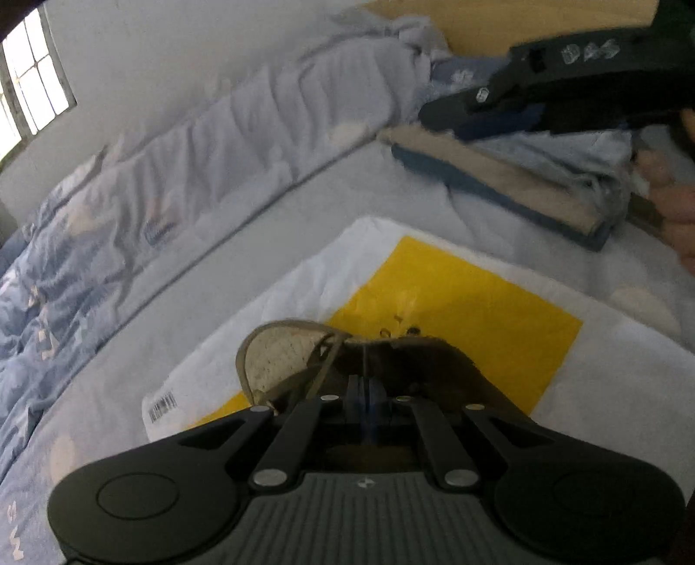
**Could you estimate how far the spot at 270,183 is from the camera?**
Close to 589 millimetres.

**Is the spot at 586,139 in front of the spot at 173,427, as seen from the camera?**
no

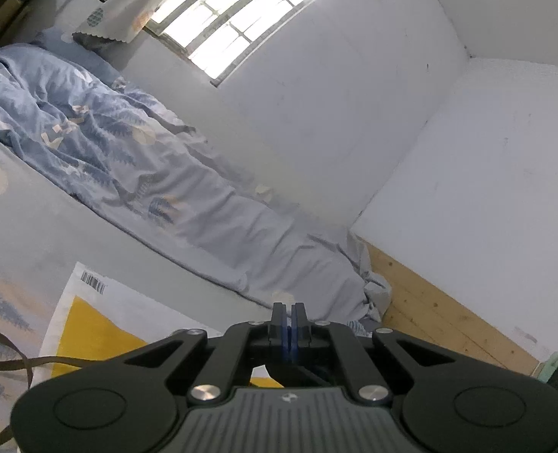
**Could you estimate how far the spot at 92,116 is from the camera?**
Close to 664 millimetres.

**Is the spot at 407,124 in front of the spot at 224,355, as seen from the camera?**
no

